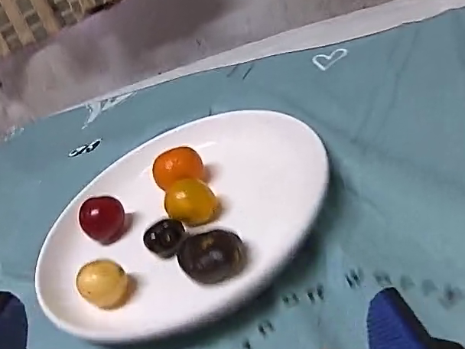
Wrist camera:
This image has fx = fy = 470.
How wide does the hand have to open to take the dark wrinkled fruit at [208, 257]? -> about 45 mm
How far off is the white oval plate at [268, 167] from the dark wrinkled fruit at [208, 257]? -> about 119 mm
what is distance of the dark wrinkled fruit at [208, 257] to the camera -> about 313 mm
Camera-to-white oval plate at [268, 167] range? -> about 402 mm
